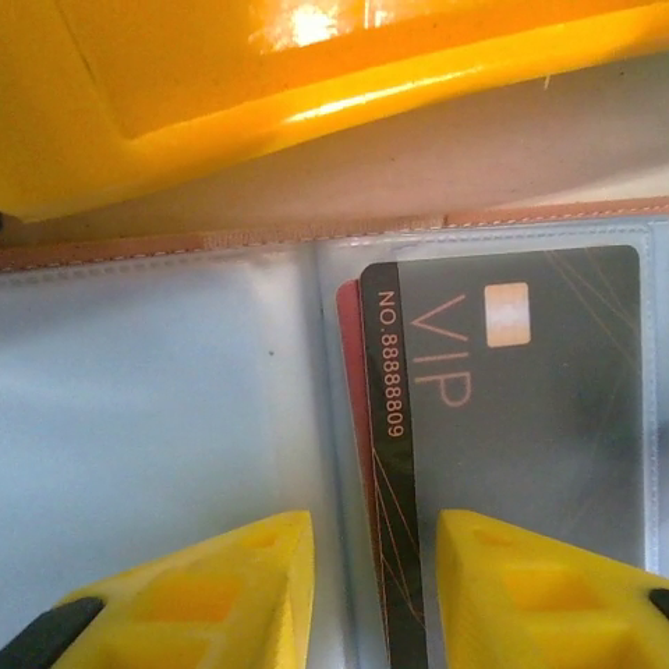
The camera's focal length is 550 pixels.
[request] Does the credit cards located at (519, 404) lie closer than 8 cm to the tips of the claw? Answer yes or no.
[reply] yes
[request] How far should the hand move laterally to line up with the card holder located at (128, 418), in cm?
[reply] left: 3.9 cm
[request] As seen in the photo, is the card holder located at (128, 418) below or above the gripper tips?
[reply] above
